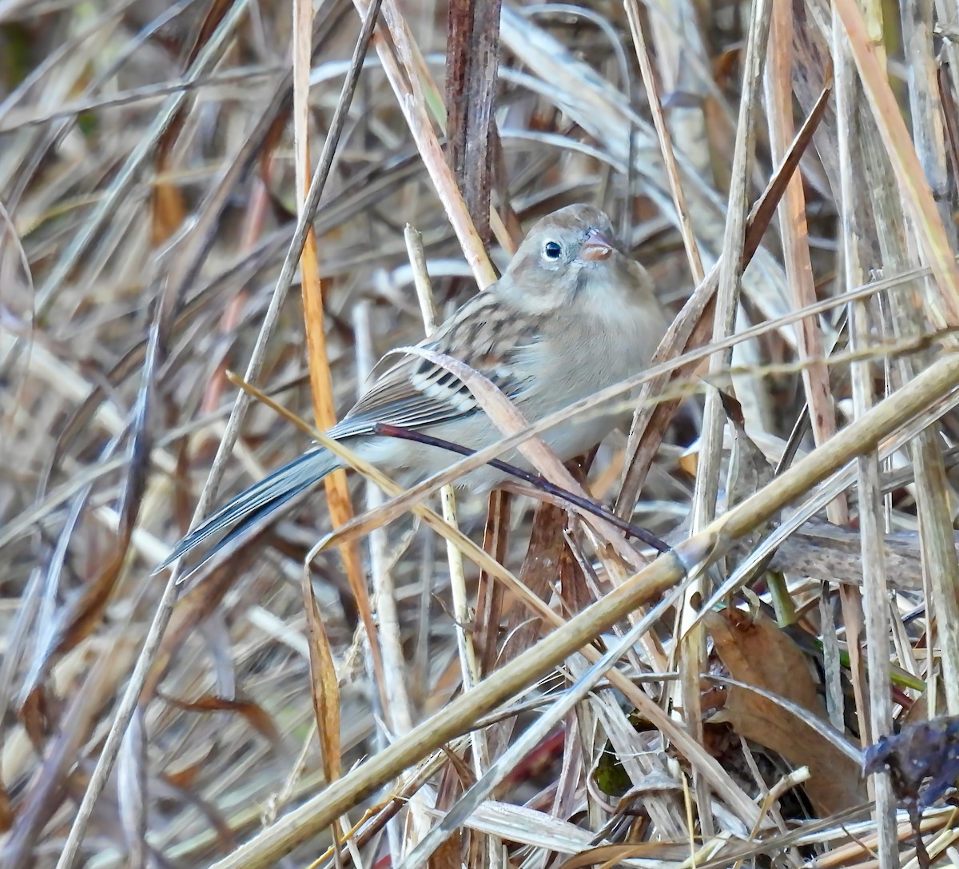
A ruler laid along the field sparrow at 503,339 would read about 14.1 centimeters.
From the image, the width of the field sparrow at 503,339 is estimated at 4.4 centimeters.
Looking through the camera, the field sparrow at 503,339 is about 42.6 centimeters away.
